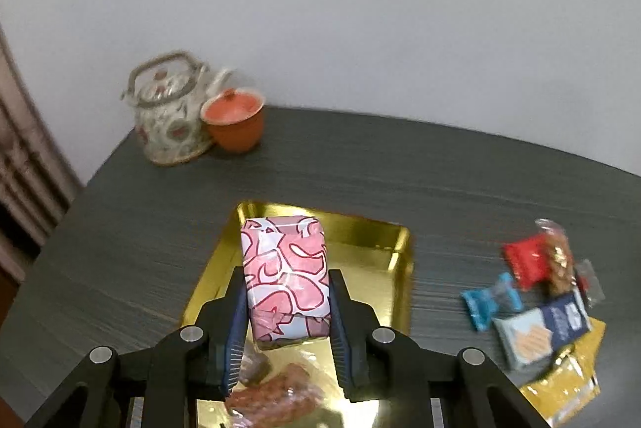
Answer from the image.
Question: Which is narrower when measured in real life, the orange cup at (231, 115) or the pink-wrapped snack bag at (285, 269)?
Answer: pink-wrapped snack bag

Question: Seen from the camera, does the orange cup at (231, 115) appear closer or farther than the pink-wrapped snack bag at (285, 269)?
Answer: farther

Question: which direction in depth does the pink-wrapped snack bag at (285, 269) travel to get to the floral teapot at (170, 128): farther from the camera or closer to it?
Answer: farther

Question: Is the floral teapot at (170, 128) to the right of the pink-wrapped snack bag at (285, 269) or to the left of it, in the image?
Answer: left

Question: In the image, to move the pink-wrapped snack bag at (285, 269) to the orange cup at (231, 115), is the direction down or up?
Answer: up

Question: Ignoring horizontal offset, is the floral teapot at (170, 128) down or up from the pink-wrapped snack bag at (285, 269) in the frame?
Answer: up

